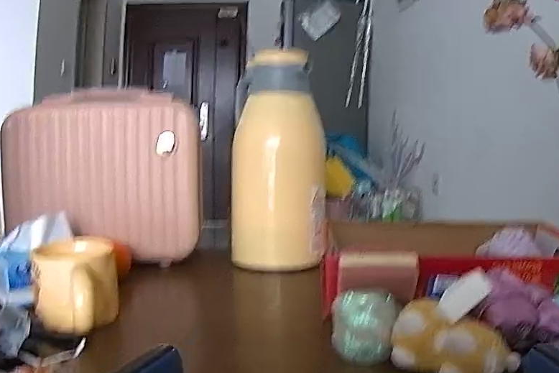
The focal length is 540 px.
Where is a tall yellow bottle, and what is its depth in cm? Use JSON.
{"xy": [280, 146], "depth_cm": 74.2}
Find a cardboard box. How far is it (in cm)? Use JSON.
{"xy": [400, 256], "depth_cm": 48.8}
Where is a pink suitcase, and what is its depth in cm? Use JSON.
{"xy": [113, 159], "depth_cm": 69.4}
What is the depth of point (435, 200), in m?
2.335
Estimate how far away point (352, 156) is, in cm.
296.9
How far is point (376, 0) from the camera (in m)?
3.194
